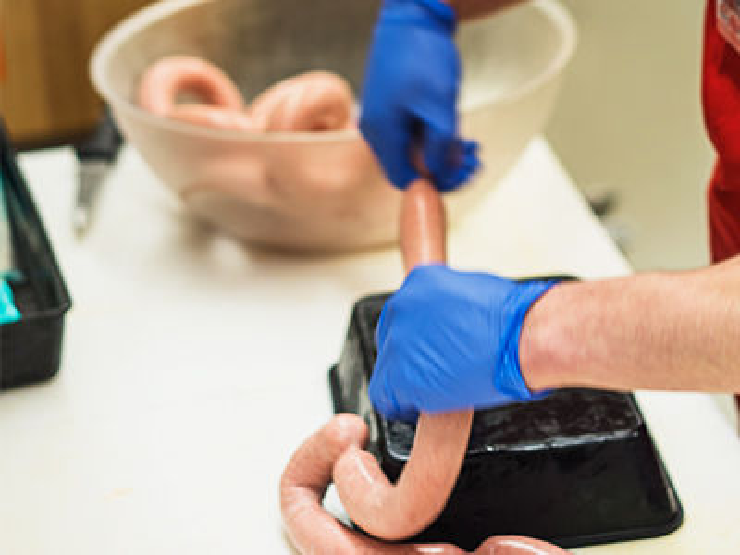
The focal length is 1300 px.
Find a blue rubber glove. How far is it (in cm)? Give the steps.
Location: (452, 343)
Opposite edges: (370, 398), (555, 282)
Span in the image = sqrt((555 - 370)**2 + (398 - 282)**2) = 218 px
Actual span ~ 14.8 cm
Depth = focal length * actual span / span in the image = 1300 * 14.8 / 218 = 88.3 cm
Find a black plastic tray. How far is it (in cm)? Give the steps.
Location: (530, 461)
Opposite edges: (333, 391), (681, 517)
Span in the image = sqrt((681 - 333)**2 + (517 - 391)**2) = 370 px
Actual span ~ 27.1 cm
Depth = focal length * actual span / span in the image = 1300 * 27.1 / 370 = 95.2 cm
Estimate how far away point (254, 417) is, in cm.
107.2
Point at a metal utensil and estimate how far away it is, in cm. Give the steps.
Location: (95, 169)
Opposite edges: (76, 232), (110, 111)
Span in the image = sqrt((110 - 76)**2 + (232 - 111)**2) = 126 px
Actual span ~ 13.2 cm
Depth = focal length * actual span / span in the image = 1300 * 13.2 / 126 = 136.2 cm
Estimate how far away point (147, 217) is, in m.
1.337
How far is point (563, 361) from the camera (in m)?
0.836
